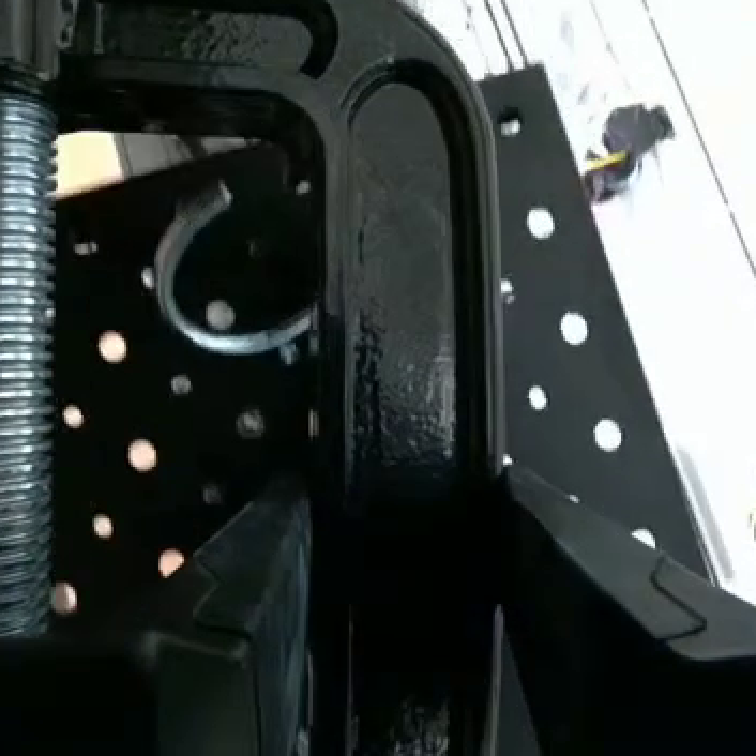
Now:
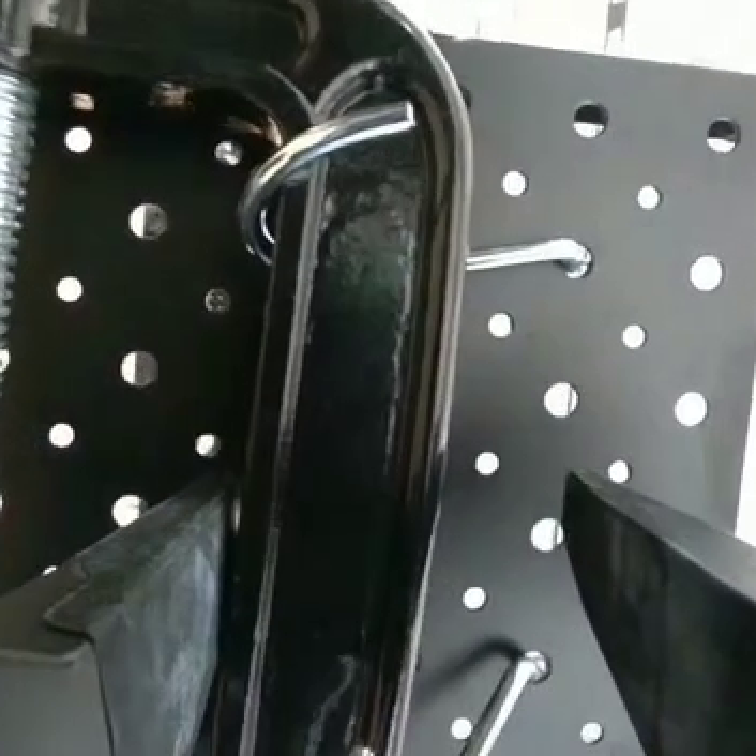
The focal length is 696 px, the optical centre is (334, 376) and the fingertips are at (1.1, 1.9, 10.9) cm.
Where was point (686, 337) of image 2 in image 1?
[580, 389]
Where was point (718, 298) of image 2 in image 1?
[592, 351]
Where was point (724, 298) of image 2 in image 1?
[597, 350]
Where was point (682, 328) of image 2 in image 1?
[573, 382]
